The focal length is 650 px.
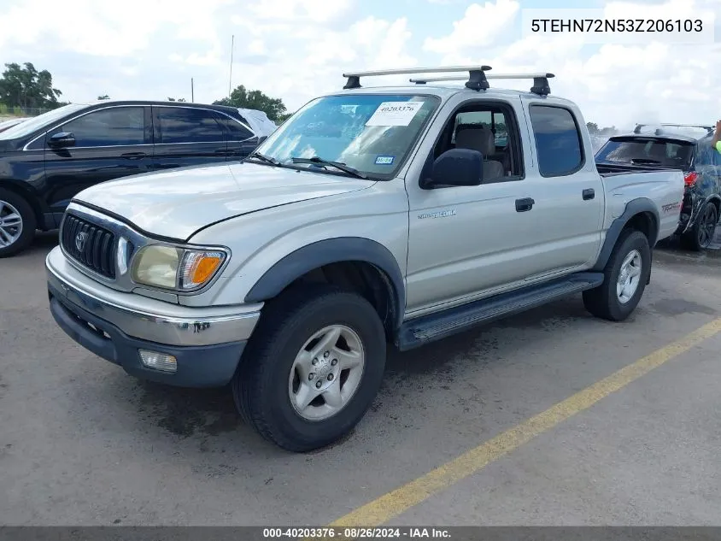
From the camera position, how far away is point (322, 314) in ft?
10.0

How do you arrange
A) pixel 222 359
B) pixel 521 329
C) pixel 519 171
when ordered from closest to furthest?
1. pixel 222 359
2. pixel 519 171
3. pixel 521 329

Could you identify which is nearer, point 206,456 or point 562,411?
point 206,456

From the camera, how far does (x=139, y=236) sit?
2.90m

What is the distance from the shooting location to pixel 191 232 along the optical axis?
2813 millimetres

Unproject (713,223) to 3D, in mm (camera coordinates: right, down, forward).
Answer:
(4985, -663, 9122)

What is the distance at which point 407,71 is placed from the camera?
14.8 feet

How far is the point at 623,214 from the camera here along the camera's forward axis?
17.3 feet

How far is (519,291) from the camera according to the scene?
4605mm

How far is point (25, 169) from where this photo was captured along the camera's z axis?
6807 mm

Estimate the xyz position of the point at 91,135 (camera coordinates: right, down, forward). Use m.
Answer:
(-3.01, -1.51, 7.24)

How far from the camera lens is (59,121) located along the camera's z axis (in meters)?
7.06

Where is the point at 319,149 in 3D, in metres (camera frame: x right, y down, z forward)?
(-0.26, -0.75, 4.02)

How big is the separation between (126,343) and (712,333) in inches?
185

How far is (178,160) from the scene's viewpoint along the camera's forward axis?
7.76m

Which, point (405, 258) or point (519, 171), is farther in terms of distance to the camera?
point (519, 171)

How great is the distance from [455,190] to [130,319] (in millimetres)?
1964

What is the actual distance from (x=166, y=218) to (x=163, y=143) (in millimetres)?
5137

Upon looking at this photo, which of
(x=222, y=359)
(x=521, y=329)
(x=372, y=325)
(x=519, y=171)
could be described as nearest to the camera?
(x=222, y=359)

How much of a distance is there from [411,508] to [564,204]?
2661mm

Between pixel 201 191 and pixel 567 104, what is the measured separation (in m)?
3.11

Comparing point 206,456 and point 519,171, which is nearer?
point 206,456

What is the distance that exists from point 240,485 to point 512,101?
3011mm
